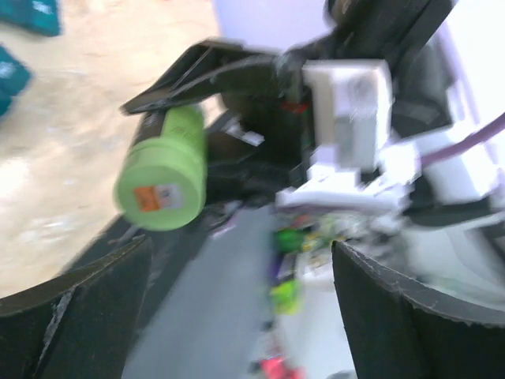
**Is the bottle at 160,185 right of the gripper or left of it?**
Left.

**Along the gripper's pointing direction, how far is the fingertip plane from the bottle at 160,185? (Unit: cm) Roughly is fine.**
About 4cm.

